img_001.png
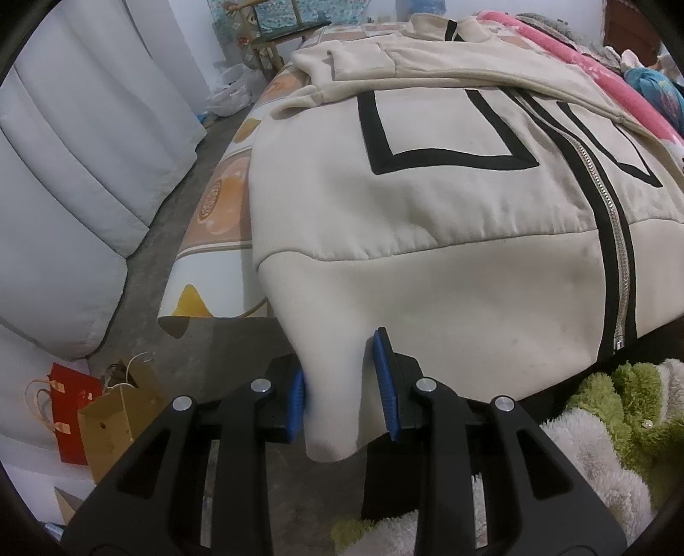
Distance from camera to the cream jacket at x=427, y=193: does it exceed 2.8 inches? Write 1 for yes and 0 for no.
1
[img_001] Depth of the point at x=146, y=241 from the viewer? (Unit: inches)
approx. 36.2 inches
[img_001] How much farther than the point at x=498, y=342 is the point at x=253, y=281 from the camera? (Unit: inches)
approx. 1.3 inches
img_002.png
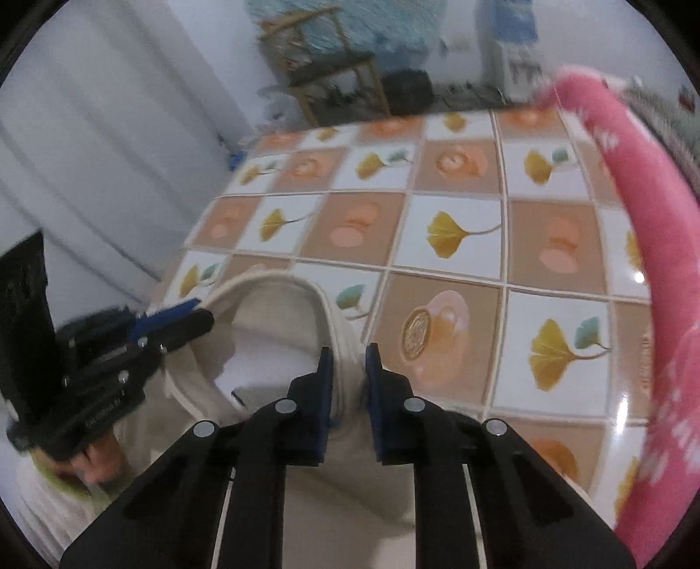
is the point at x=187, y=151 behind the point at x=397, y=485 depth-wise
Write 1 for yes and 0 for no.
1
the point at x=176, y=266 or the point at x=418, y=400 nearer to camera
the point at x=418, y=400
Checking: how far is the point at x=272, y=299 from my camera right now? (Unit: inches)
approx. 6.8 inches
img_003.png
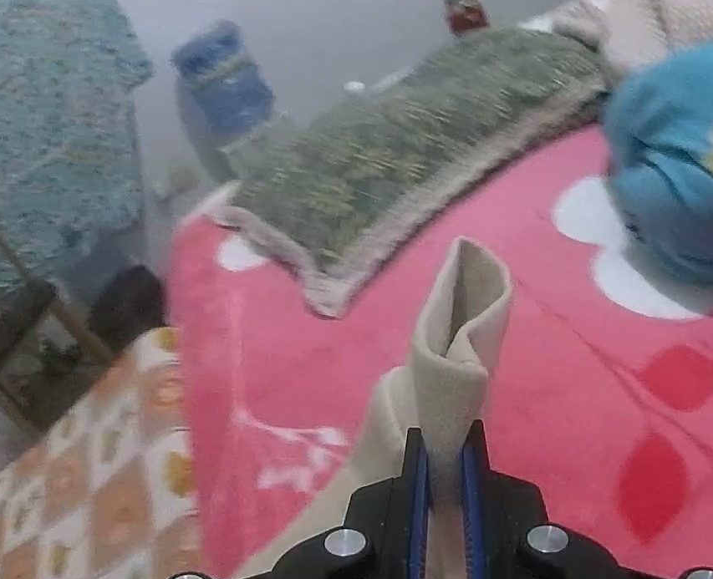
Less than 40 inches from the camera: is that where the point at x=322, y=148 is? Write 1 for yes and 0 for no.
1
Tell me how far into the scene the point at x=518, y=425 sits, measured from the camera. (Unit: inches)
approx. 10.7 inches
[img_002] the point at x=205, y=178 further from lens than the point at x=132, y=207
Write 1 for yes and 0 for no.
1
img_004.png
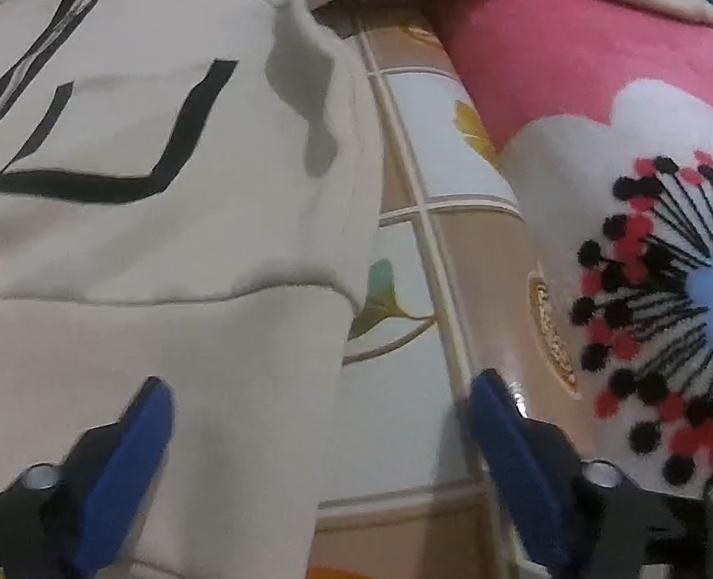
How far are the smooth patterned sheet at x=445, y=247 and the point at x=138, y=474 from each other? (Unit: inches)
approx. 4.7 inches
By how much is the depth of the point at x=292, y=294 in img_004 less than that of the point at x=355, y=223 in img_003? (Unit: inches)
12.7 inches
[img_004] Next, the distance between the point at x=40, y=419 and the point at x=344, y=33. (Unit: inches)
approx. 10.1 inches
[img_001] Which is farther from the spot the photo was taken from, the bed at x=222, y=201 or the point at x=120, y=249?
the point at x=120, y=249
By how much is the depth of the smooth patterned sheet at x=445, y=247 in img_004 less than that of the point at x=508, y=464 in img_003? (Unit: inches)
3.7 inches
